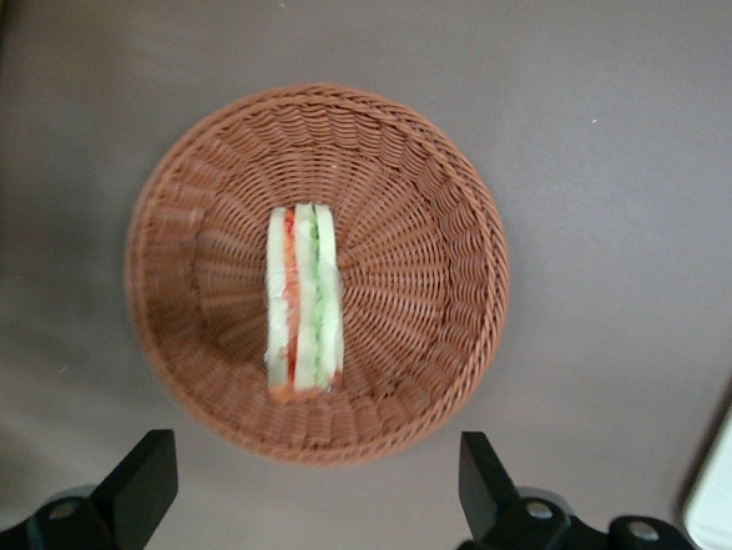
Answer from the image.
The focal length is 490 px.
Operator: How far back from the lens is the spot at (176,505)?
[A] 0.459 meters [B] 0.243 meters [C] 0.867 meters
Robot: A
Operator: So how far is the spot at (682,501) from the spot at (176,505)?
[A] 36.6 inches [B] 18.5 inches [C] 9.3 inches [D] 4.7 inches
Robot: B
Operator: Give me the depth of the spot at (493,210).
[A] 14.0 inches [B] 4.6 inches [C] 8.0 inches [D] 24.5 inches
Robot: A
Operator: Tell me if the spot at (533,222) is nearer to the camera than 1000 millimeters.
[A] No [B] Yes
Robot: B
